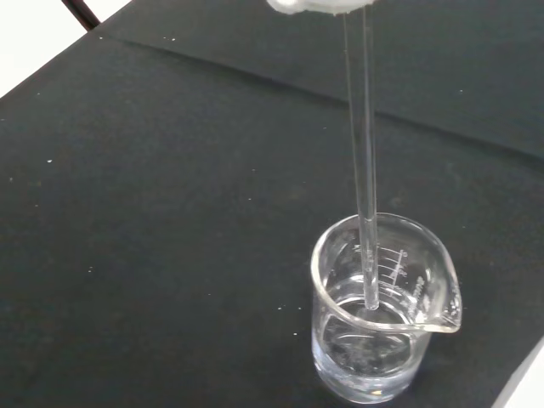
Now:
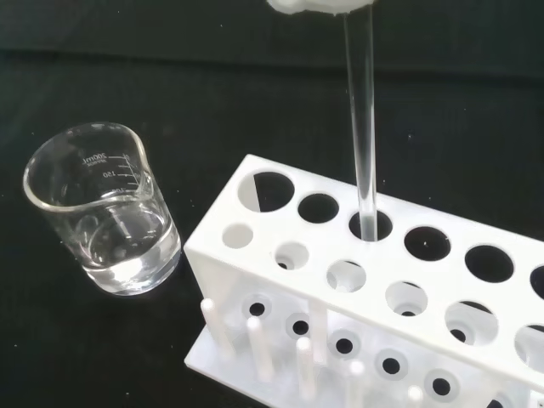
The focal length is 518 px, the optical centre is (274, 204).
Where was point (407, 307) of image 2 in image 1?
out of view
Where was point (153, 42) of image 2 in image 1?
[384, 97]
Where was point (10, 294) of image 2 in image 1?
[223, 358]
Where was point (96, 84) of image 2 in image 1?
[321, 133]
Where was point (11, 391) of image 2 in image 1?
out of view
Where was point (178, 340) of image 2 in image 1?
out of view
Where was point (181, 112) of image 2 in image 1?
[415, 188]
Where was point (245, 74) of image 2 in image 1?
[490, 159]
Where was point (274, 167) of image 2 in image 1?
out of view
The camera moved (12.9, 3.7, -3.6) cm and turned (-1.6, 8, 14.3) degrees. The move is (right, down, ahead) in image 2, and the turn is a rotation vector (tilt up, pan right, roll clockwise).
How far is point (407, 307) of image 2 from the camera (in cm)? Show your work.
Match in image 1: out of view, so can't triangulate
Depth ~ 32.3 cm
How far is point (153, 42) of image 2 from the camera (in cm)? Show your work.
Match in image 1: (384, 97)
Lens distortion: small
Without the rotation = (384, 97) rotated by (1.6, -8, -14.3) degrees = (280, 69)
Parallax in x = 280 - 153 = 127 px
Pixels from centre = 280 - 274 = 6 px
Depth = (focal length * move right - pixels from centre * move ahead) / parallax = (518 * 12.9 - 6 * (-3.6)) / 127 = (6682.2 - (-21.6)) / 127 = 6703.8 / 127 = 52.8 cm
